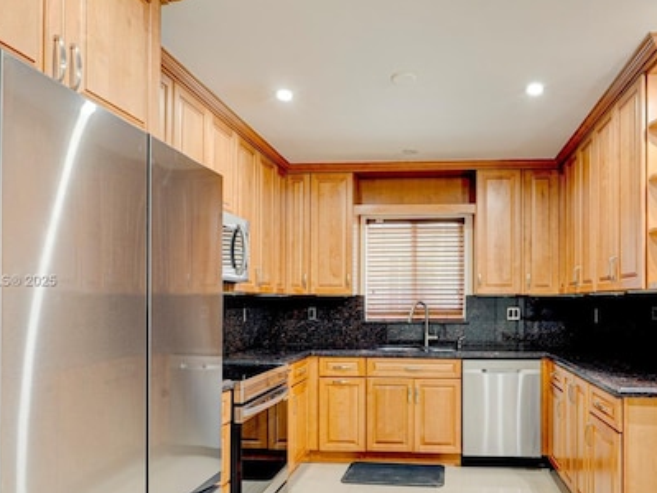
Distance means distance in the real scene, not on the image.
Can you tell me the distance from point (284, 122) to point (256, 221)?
0.73 metres

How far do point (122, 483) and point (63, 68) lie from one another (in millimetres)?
1061

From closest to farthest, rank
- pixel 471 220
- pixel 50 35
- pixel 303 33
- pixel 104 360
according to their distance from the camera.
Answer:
pixel 104 360, pixel 50 35, pixel 303 33, pixel 471 220

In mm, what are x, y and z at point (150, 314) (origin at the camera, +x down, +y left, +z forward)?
(172, 442, 1415)

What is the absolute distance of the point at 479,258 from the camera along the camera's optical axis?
452 cm

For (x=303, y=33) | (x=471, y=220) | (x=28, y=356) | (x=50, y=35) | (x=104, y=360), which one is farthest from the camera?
(x=471, y=220)

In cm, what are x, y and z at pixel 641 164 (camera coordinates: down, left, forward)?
(-39, -149, 254)

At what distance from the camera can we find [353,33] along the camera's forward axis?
2408 mm

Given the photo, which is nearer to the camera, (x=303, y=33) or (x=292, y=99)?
(x=303, y=33)

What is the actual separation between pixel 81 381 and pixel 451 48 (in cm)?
208

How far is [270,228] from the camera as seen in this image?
428 cm

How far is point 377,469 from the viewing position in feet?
13.4

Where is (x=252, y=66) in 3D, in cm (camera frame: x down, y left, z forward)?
(-87, 36, 278)

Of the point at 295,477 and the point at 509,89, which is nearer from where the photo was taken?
the point at 509,89

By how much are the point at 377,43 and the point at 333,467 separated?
313 cm

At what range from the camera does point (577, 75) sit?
2.74 meters

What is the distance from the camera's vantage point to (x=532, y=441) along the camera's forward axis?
4.02 m

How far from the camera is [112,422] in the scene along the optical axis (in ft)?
4.08

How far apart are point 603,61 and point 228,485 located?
270 cm

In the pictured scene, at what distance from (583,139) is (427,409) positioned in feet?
7.48

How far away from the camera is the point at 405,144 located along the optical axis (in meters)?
4.06

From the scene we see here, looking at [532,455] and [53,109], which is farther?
[532,455]

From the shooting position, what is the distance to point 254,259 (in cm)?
377
